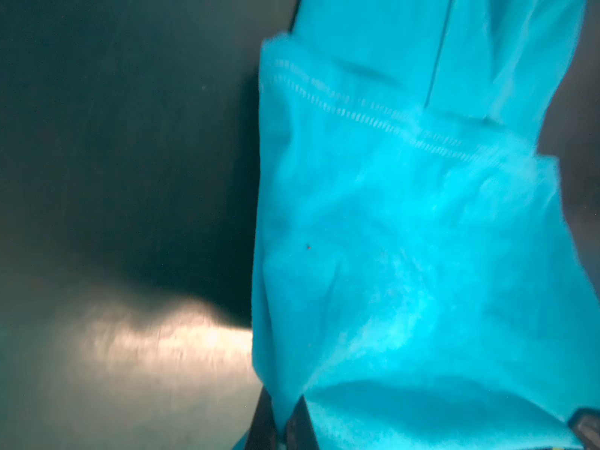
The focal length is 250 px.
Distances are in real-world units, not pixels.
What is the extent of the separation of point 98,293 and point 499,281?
254 mm

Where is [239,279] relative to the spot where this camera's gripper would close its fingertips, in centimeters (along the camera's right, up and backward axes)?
(-2.6, 2.5, -4.5)

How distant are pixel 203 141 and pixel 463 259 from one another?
18.3 cm

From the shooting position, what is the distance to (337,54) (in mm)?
130

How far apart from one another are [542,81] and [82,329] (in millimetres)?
315

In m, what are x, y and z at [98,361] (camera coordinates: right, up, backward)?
(-0.098, -0.062, -0.112)

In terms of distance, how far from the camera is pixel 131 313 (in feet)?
0.38

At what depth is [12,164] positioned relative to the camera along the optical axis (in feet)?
0.29

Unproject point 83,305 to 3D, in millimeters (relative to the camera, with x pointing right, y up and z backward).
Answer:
(-99, -34, -106)

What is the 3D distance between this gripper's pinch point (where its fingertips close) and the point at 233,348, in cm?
6.1

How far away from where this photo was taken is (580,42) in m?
0.22

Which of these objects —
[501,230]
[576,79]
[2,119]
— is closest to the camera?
[2,119]

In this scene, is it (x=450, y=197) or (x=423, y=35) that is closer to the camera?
(x=423, y=35)

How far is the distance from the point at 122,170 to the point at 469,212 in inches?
8.19

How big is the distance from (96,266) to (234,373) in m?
0.09

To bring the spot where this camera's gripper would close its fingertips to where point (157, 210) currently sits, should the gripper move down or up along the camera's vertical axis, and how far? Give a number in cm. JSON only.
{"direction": "up", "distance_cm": 6.0}

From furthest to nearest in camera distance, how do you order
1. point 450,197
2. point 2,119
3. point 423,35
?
point 450,197 > point 423,35 > point 2,119

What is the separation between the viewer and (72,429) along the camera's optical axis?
0.11 meters

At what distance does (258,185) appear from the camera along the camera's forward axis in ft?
0.43

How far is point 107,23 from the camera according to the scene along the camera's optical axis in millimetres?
96

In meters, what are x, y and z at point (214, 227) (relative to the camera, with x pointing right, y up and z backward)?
(-0.044, -0.002, -0.127)

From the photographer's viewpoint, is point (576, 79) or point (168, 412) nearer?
point (168, 412)

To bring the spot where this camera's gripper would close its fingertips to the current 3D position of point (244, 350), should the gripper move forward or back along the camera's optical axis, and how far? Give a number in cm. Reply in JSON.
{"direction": "forward", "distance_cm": 5.4}

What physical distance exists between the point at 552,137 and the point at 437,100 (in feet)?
0.53

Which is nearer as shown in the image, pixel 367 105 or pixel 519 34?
pixel 367 105

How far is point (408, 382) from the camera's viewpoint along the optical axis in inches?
5.78

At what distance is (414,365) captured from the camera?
153 mm
